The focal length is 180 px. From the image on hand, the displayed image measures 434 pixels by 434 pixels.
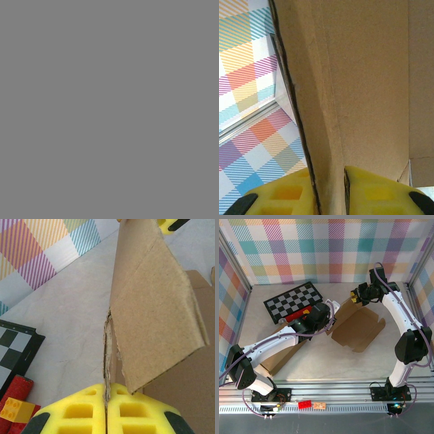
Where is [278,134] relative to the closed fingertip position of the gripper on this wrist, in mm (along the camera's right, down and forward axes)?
(-226, 92, 735)

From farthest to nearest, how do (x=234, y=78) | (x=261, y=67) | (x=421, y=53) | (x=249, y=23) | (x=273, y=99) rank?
(x=273, y=99)
(x=261, y=67)
(x=234, y=78)
(x=249, y=23)
(x=421, y=53)

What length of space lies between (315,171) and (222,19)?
426mm

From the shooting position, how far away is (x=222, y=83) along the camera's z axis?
521 millimetres

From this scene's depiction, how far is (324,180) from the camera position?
68 mm

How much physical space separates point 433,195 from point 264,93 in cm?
66.8

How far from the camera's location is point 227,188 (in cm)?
67.9

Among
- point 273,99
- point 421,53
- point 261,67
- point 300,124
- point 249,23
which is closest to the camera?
point 300,124

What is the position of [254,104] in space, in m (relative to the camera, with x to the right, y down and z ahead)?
(-0.307, -0.014, 0.755)

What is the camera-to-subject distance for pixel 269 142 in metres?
0.799

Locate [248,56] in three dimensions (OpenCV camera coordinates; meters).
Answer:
(-0.225, -0.146, 0.508)

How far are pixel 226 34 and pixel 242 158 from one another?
1.716ft

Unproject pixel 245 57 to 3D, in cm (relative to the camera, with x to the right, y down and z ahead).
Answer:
(-23.0, -14.2, 50.3)

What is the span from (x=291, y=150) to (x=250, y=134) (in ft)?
0.639

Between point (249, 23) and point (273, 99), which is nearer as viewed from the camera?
point (249, 23)

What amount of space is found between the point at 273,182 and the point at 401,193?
50 mm

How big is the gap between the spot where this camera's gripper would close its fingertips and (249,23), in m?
0.447

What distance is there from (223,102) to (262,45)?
24.6cm

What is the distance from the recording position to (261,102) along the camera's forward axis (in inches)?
30.70

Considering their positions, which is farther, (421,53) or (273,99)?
(273,99)

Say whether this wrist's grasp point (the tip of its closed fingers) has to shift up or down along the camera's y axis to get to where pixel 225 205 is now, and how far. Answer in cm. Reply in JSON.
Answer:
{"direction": "down", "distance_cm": 33.1}

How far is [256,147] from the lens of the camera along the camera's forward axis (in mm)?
774

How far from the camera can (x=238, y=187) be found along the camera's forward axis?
2.266 feet

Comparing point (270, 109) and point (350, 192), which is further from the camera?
point (270, 109)

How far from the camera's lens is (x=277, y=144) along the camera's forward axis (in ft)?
2.644

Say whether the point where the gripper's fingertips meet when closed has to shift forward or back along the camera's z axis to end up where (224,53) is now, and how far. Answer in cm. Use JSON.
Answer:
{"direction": "forward", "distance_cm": 34.7}

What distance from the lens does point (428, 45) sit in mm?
162
